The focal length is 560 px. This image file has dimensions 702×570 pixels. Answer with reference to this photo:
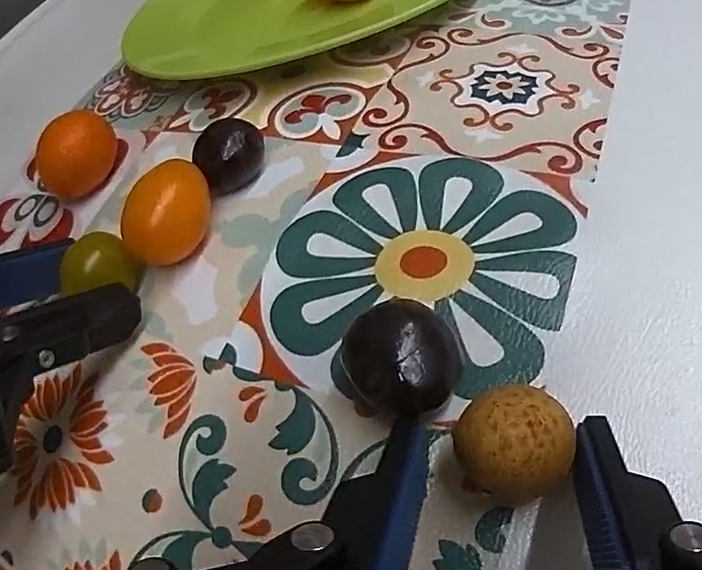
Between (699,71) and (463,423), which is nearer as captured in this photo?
(463,423)

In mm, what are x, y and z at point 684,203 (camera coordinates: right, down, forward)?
(102, -26, 149)

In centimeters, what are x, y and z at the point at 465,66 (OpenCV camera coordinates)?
(4.4, -9.0, 21.4)

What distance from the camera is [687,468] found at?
107 millimetres

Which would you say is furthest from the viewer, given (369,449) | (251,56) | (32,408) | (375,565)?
(251,56)

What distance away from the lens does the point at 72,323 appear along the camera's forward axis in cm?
14.6

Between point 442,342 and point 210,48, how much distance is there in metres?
0.217

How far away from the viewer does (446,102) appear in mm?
202

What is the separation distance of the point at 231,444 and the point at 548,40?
0.201m

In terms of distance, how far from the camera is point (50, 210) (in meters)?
0.233

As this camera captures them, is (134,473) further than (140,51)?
No

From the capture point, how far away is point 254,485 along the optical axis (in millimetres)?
134

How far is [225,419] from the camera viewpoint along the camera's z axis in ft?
0.484

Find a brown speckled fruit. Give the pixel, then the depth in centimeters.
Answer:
[513, 443], 10.0 centimeters

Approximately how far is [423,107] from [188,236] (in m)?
0.099

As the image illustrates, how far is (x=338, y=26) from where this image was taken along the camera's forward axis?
239mm

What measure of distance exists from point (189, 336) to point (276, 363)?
3.3cm

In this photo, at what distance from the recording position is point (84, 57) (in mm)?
338
